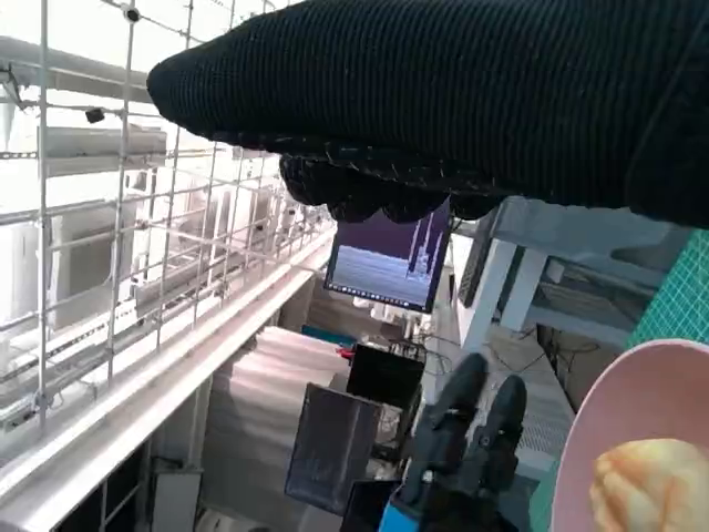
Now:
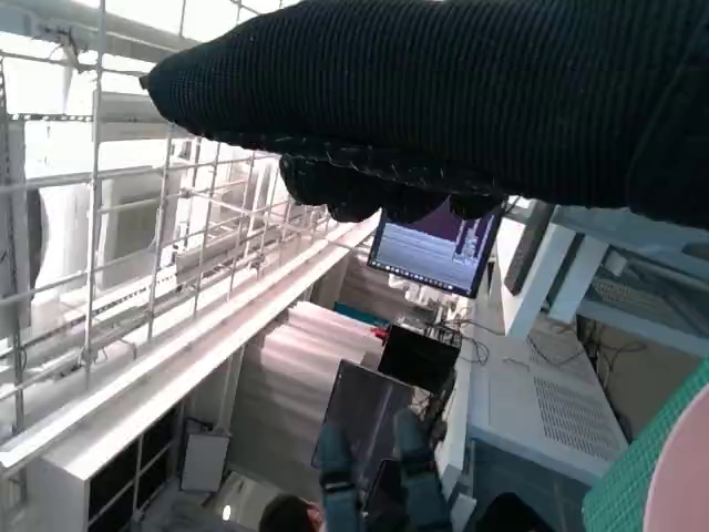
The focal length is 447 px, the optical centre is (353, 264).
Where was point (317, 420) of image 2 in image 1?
[289, 447]
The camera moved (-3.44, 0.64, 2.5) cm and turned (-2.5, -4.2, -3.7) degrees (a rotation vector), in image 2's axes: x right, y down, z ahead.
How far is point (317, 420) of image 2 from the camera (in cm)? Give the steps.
Match in image 1: (289, 447)
Lens distortion: small
Without the rotation = (289, 447) rotated by (2.5, 4.2, 3.7) degrees = (312, 420)
Parallax in x = 312 - 317 = -5 px, too small to triangulate
Estimated depth ~ 475.6 cm
